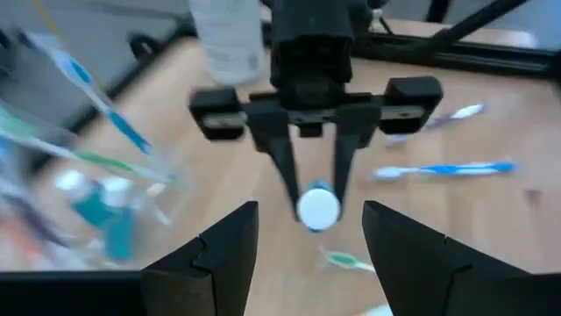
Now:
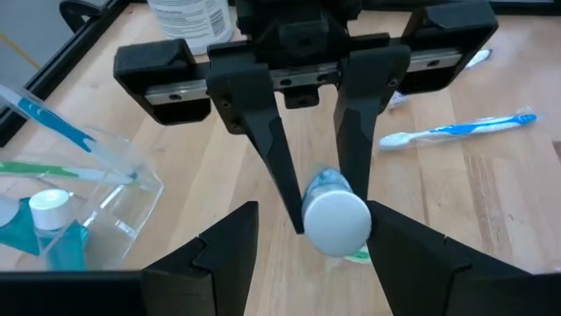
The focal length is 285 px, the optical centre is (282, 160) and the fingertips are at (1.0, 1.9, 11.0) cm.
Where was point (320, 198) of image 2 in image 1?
[308, 193]
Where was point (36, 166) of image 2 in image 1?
[106, 159]
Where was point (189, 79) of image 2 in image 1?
[233, 111]
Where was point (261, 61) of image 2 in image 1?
[283, 105]
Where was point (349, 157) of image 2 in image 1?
[335, 173]
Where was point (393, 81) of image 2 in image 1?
[371, 125]
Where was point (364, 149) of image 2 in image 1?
[344, 169]
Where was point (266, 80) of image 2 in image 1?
[285, 118]
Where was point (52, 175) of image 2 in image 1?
[115, 168]
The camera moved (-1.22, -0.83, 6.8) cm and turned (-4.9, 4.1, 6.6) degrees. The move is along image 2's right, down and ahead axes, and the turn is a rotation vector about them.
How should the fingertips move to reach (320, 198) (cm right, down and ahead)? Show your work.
Match in image 1: (308, 193)
Lens distortion: small
With the camera's turn undone = (308, 193) rotated by (4.9, -4.1, -6.6) degrees = (290, 166)
Disparity in y = 166 - 198 = -32 px
Pixels from centre = 166 - 160 = 6 px
Depth = (focal length * move down - pixels from centre * move ahead) / disparity = (285 * (-0.83) - 6 * 6.8) / (-32) = (-236.55 - 40.8) / (-32) = -277.35 / (-32) = 8.7 cm
Right of the camera = (x - centre x) * depth / focal length = (320 - 282) * 8.7 / 285 = 1.2 cm
Down from the camera = (y - centre y) * depth / focal length = (198 - 160) * 8.7 / 285 = 1.2 cm
From the fingertips = (right, down, depth) - fingertips = (1.2, 1.2, 8.7) - (1.0, 1.9, 11.0) = (0.2, -0.7, -2.3) cm
Between the fingers? maybe
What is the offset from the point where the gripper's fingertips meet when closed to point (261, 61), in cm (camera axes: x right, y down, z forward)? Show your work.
Match in image 1: (283, 105)
Lens distortion: small
With the camera's turn undone = (283, 105) rotated by (4.9, -4.1, -6.6) degrees = (255, 81)
Disparity in y = 81 - 61 = 20 px
Pixels from centre = 81 - 160 = -79 px
Depth = (focal length * move down - pixels from centre * move ahead) / disparity = (285 * (-0.83) - (-79) * 6.8) / 20 = (-236.55 - (-537.2)) / 20 = 300.65 / 20 = 15.0 cm
Right of the camera = (x - centre x) * depth / focal length = (261 - 282) * 15.0 / 285 = -1.1 cm
Down from the camera = (y - centre y) * depth / focal length = (61 - 160) * 15.0 / 285 = -5.2 cm
From the fingertips = (right, down, depth) - fingertips = (-1.1, -5.2, 15.0) - (1.0, 1.9, 11.0) = (-2.1, -7.1, 4.0) cm
Between the fingers? no
